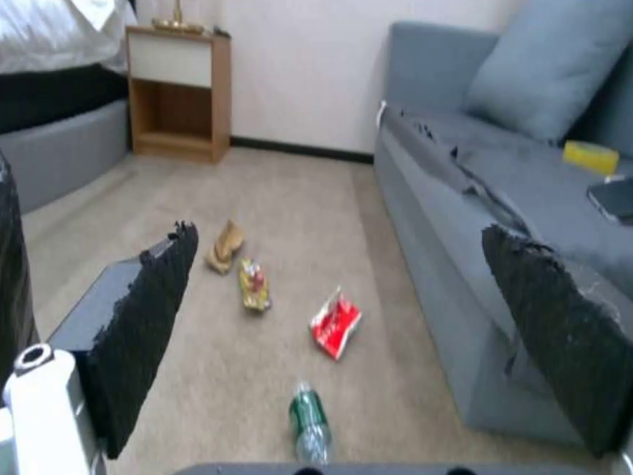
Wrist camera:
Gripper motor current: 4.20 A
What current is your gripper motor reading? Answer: My gripper motor current reads 4.20 A.
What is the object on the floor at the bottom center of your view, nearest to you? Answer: It is a bottle with a green label.
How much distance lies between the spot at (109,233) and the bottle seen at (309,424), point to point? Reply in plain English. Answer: The segment joining the spot at (109,233) and the bottle seen at (309,424) has a length of 0.855 meters.
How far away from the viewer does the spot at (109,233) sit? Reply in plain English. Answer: The scene depth at the spot at (109,233) is 1.073 meters.
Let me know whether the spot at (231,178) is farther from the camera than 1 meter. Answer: Yes
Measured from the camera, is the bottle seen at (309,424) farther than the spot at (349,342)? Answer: No
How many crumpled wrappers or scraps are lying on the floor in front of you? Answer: Three of them
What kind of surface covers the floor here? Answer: Beige carpet
